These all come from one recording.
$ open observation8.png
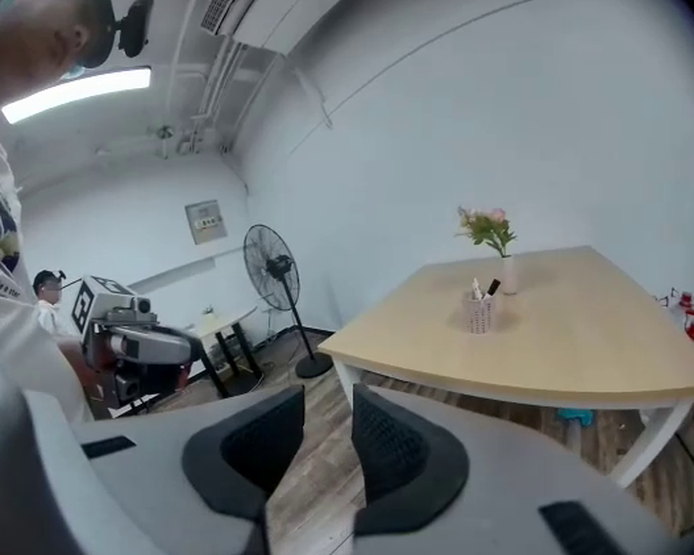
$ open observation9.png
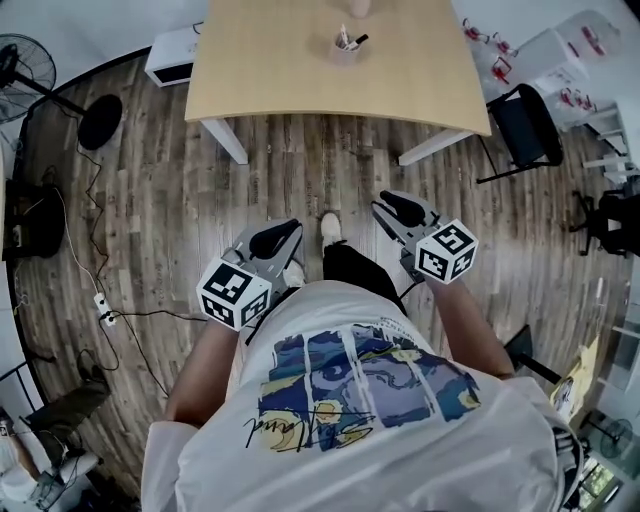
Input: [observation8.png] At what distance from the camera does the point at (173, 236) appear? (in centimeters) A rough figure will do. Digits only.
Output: 194
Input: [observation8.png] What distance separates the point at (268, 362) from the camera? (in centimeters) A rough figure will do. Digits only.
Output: 216
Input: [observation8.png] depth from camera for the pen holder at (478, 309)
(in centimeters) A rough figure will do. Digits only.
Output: 43
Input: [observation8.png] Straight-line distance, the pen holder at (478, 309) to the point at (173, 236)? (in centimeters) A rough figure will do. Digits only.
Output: 297
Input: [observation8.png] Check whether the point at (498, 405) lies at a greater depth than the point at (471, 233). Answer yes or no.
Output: Yes
